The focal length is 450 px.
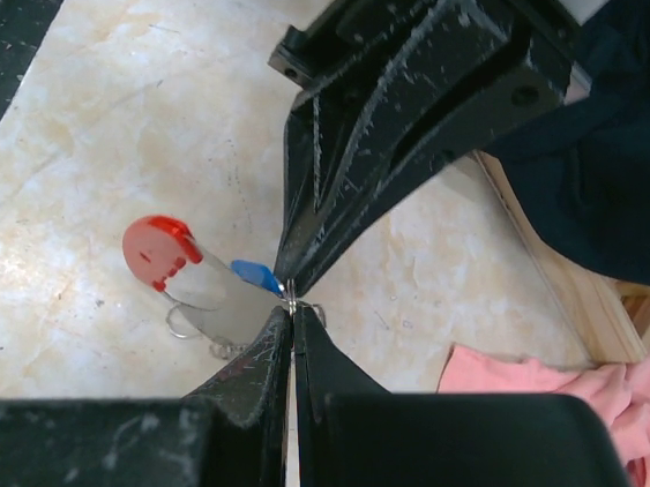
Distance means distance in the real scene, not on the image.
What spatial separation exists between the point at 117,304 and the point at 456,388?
0.274 meters

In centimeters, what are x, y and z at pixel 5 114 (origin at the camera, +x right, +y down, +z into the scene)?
(-18.5, -7.5, 25.5)

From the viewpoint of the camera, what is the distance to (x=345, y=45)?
0.181 metres

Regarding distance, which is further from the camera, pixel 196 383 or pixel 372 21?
pixel 196 383

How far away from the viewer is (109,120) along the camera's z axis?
282mm

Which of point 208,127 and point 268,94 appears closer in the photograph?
point 208,127

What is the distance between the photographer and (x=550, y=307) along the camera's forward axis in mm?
460

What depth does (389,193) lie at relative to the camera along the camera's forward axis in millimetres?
166

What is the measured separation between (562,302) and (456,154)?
37.0 centimetres

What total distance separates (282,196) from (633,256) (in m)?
0.266

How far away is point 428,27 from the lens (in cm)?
12.6

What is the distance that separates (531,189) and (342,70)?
0.286 m

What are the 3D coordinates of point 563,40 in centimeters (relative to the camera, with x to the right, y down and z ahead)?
(7.3, -6.2, 14.2)

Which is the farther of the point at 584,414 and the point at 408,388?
the point at 408,388

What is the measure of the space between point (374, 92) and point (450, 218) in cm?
28.7

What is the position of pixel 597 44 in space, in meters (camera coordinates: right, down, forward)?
(0.223, -0.163, 0.381)

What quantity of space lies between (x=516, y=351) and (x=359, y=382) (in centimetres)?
39.0

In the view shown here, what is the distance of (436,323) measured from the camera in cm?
38.4

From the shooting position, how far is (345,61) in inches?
6.46

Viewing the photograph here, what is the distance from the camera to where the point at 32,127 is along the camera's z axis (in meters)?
0.260

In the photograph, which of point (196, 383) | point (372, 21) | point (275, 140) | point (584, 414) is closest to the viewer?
point (584, 414)

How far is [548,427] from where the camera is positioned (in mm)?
33

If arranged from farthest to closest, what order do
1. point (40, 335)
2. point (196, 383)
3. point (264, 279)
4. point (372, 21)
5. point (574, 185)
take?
point (574, 185) → point (196, 383) → point (40, 335) → point (264, 279) → point (372, 21)
